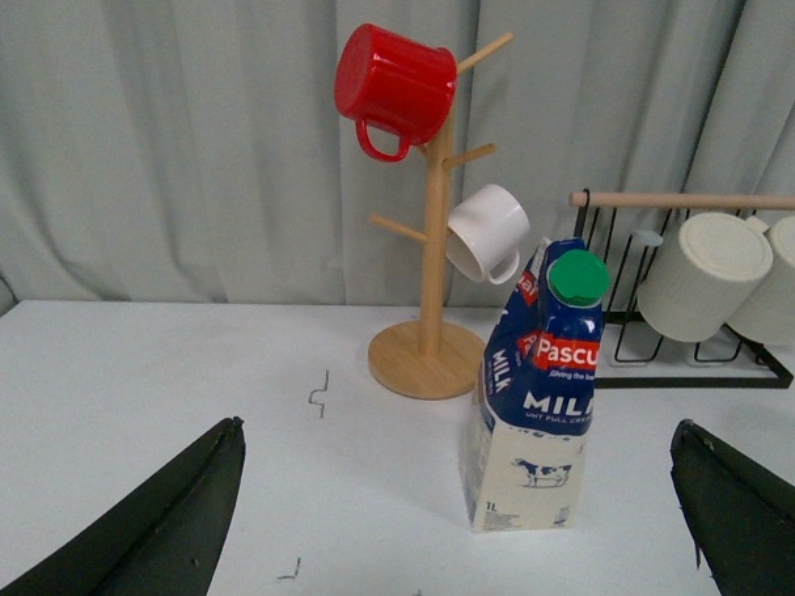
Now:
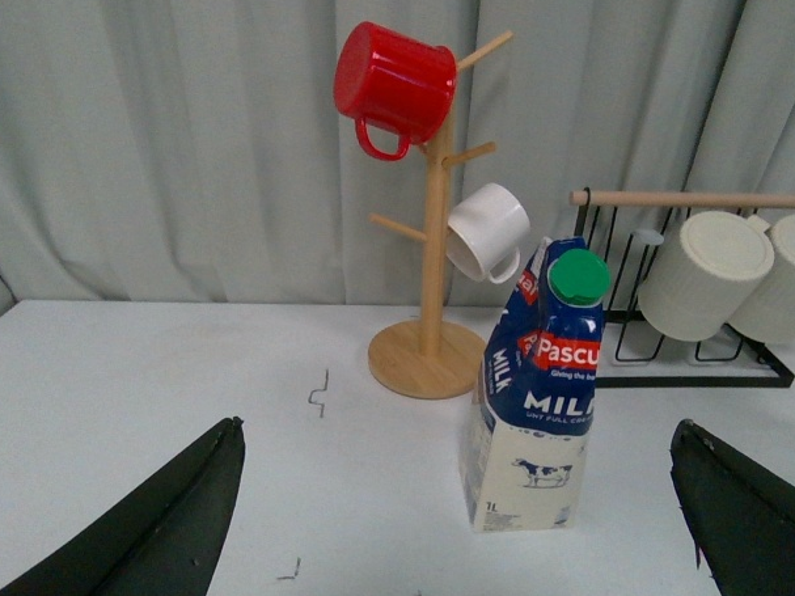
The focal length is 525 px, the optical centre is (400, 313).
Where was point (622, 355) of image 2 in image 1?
[622, 356]
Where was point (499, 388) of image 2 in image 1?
[499, 388]
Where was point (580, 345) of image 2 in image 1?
[580, 345]
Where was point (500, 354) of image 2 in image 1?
[500, 354]
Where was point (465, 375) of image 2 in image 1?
[465, 375]
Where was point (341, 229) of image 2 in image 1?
[341, 230]
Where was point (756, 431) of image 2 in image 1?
[755, 432]
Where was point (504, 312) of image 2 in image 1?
[504, 313]
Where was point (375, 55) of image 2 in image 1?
[375, 57]
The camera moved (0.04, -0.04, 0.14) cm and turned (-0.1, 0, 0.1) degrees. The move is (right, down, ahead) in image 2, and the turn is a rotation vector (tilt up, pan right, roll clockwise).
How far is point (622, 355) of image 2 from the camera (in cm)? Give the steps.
Same point in image 1: (622, 356)
Lens distortion: small
Without the rotation = (622, 356) rotated by (0.1, 0, -0.1) degrees = (622, 355)
Parallax in x = 622 - 622 = 0 px, too small to triangulate
Estimated depth ~ 55.6 cm
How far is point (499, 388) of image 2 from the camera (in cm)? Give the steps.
Same point in image 1: (499, 388)
Lens distortion: small
Without the rotation = (499, 388) rotated by (0.1, 0, -0.1) degrees = (499, 387)
Parallax in y = 387 - 388 = -1 px, too small to triangulate
Estimated depth ~ 32.6 cm
